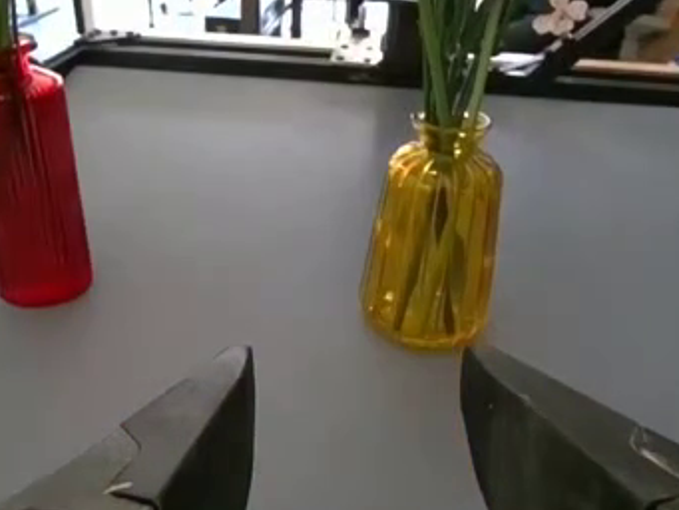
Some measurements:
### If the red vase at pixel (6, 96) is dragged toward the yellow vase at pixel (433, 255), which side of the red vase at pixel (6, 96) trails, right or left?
Left

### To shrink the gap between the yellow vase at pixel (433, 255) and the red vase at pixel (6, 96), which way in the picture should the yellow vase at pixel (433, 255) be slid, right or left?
Left

